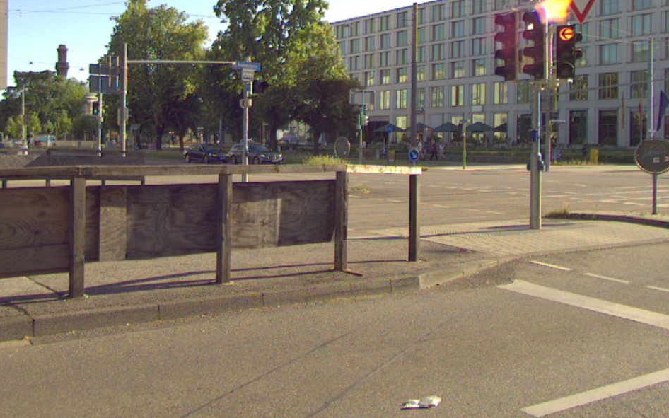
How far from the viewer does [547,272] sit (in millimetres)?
8302

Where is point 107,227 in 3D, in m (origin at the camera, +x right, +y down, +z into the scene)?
(-1.93, 0.16, 5.77)

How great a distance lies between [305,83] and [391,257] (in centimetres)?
5222

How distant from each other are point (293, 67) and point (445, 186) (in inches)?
1571

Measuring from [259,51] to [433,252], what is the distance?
58.1 metres

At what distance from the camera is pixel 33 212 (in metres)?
5.32

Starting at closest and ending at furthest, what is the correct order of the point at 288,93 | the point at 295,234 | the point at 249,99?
the point at 295,234
the point at 288,93
the point at 249,99

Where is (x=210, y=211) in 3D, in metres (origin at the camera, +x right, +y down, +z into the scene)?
(-1.17, 0.03, 6.46)

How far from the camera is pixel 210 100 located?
70958 mm

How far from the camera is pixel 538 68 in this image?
11378 mm

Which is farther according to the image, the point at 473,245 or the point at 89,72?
the point at 89,72

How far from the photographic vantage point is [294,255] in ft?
27.1

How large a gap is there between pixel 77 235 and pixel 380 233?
546 cm

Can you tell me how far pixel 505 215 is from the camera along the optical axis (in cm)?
1373

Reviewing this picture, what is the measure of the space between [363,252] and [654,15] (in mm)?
87320

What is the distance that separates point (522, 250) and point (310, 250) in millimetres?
2881

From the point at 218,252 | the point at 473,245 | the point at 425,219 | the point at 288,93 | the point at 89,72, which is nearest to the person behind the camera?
the point at 218,252

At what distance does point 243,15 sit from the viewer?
210 feet

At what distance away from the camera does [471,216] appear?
13.2 m

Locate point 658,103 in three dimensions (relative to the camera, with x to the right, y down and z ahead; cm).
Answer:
(3366, -1103, 7963)

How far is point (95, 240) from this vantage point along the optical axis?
568 centimetres

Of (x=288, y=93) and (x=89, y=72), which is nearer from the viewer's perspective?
(x=89, y=72)
